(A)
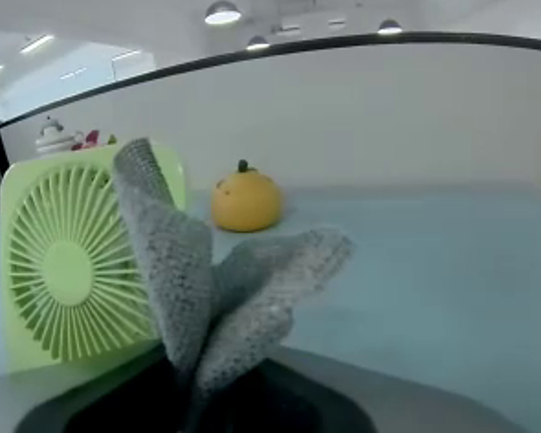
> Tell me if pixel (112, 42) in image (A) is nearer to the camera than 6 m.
Yep
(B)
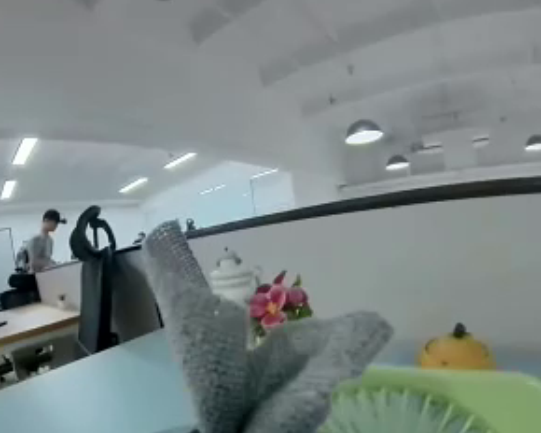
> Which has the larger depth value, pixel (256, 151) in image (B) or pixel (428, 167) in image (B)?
Pixel (428, 167) in image (B)
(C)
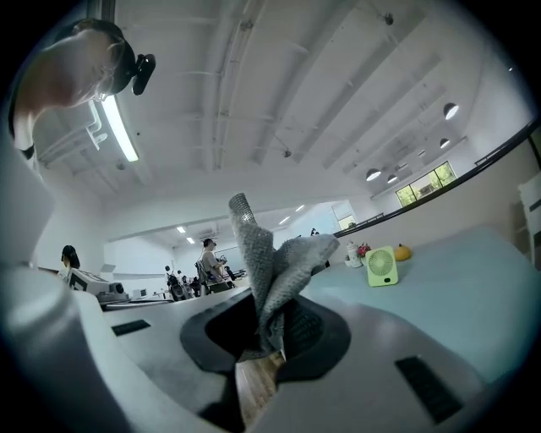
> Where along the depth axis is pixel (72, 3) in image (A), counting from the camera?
Around 2.08 m
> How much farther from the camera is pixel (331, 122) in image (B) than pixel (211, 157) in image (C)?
3.22 m
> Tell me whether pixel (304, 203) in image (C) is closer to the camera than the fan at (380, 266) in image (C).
Nope
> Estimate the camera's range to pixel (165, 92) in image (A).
Around 0.46 m
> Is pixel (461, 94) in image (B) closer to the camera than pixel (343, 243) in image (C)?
Nope
